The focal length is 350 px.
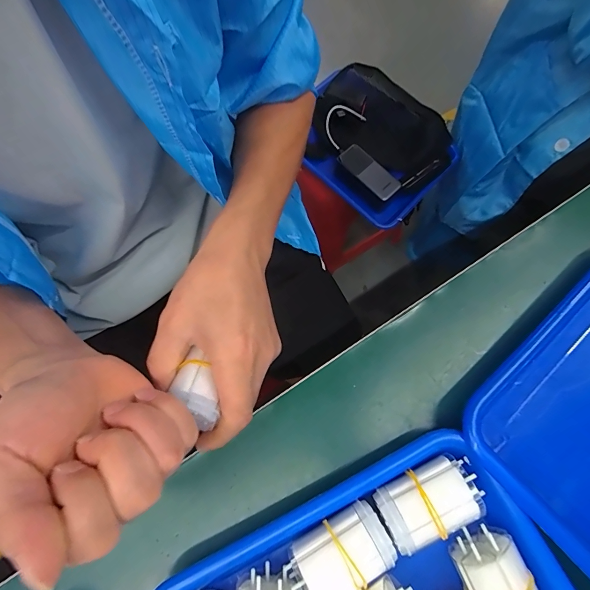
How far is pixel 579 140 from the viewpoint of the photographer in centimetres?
55.3

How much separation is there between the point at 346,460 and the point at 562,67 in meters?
0.648

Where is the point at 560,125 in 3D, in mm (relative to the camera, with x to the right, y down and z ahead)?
(423, -270, 563)

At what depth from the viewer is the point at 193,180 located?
0.395m

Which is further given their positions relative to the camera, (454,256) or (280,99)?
(454,256)

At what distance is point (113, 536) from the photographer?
16.2 centimetres

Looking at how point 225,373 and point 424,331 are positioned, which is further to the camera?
point 424,331

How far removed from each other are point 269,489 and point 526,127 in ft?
2.174

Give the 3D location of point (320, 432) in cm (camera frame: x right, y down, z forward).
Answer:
(1.9, 10.4, 26.7)

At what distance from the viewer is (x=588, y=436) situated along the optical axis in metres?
0.268

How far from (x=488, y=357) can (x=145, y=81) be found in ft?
1.030

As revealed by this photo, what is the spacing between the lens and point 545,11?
53.1cm

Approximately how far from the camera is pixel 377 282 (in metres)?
1.061

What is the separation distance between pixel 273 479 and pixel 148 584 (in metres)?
0.104

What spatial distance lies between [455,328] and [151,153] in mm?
301

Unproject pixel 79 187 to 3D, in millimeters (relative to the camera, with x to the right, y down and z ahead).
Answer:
(-182, -91, 298)

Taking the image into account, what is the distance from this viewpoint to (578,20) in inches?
18.40

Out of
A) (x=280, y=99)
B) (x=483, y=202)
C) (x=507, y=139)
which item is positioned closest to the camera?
(x=280, y=99)

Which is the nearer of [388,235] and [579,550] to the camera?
[579,550]

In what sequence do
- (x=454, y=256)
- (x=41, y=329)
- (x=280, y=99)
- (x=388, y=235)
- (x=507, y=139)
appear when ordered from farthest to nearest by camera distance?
(x=388, y=235)
(x=454, y=256)
(x=507, y=139)
(x=280, y=99)
(x=41, y=329)

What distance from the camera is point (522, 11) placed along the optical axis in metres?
0.589

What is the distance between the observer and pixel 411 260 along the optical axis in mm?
1090

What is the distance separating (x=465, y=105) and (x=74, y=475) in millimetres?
863
